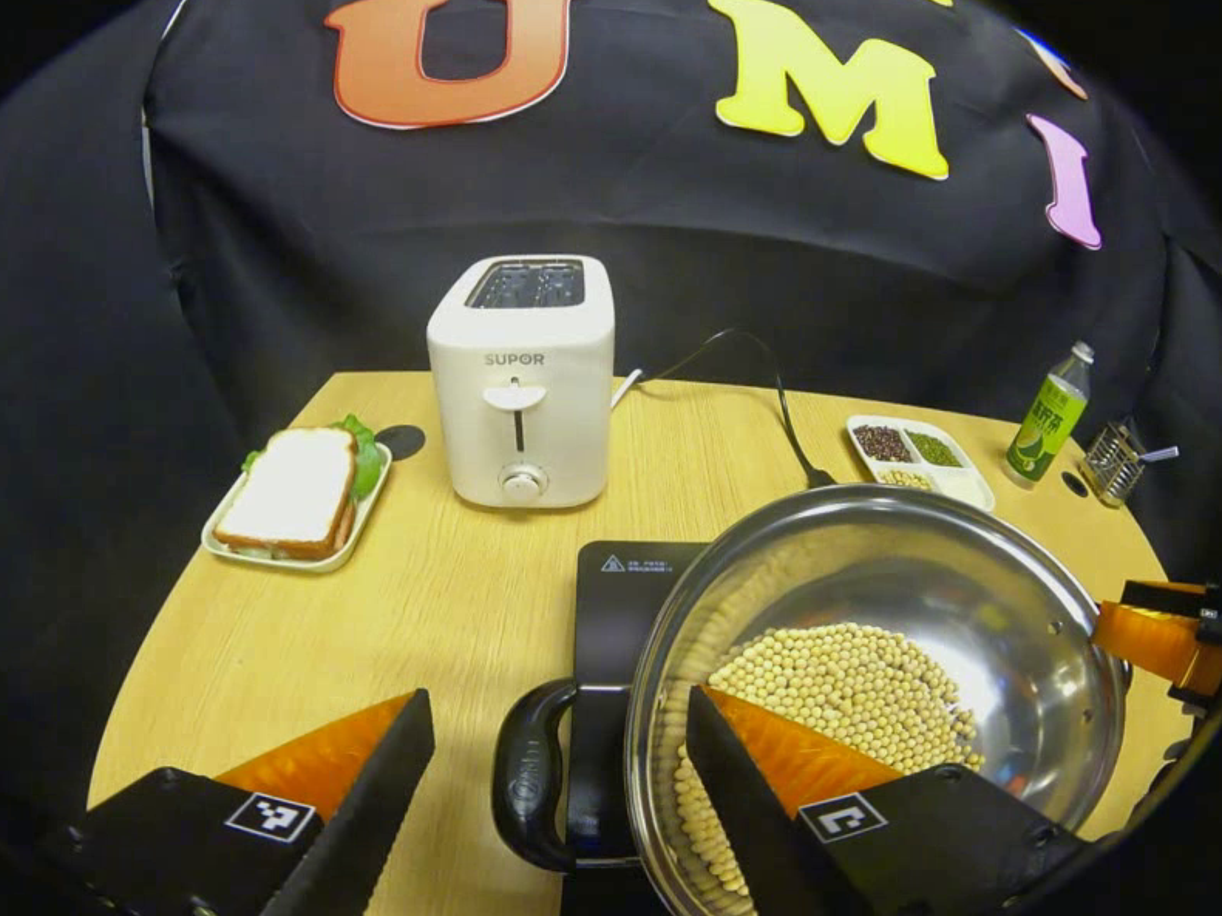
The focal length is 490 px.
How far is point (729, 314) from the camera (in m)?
0.53
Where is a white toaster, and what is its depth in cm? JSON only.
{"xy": [524, 318], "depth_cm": 27.1}
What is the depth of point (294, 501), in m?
0.30
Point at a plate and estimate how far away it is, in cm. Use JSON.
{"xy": [223, 550], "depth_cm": 29.0}
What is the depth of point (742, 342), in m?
0.56
